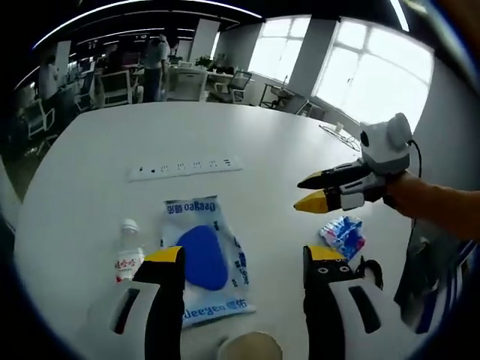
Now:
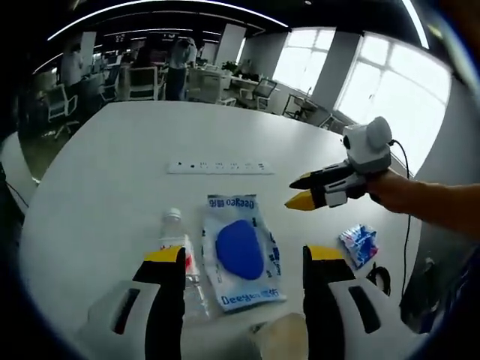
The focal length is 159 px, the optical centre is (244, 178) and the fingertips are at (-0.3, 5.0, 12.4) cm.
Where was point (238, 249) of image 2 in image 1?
[198, 257]
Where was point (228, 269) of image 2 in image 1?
[188, 280]
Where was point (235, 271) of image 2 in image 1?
[196, 282]
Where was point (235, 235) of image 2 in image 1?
[195, 243]
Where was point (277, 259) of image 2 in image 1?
[244, 265]
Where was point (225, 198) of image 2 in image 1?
[183, 202]
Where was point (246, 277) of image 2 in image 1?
[209, 287]
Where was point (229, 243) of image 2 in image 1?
[189, 251]
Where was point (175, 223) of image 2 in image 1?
[132, 235]
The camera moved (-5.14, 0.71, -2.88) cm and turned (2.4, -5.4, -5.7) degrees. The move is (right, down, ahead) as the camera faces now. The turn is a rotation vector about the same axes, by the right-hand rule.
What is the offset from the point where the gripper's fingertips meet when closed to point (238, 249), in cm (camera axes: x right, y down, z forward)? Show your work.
In image 1: (198, 257)
Lens distortion: too large to triangulate
Estimated depth ~ 23.9 cm
Right of the camera ~ -1.0 cm
Down from the camera ~ 11.4 cm
From the fingertips = (right, down, depth) - fingertips = (-1.0, 11.4, 23.9) - (-0.3, 5.0, 12.4) = (-0.7, 6.4, 11.5) cm
Between the fingers? no
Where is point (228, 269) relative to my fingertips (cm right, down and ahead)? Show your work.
In image 1: (188, 280)
Lens distortion: too large to triangulate
Estimated depth ~ 21.0 cm
Right of the camera ~ -2.4 cm
Down from the camera ~ 13.7 cm
From the fingertips = (right, down, depth) - fingertips = (-2.4, 13.7, 21.0) - (-0.3, 5.0, 12.4) = (-2.1, 8.7, 8.6) cm
Between the fingers? no
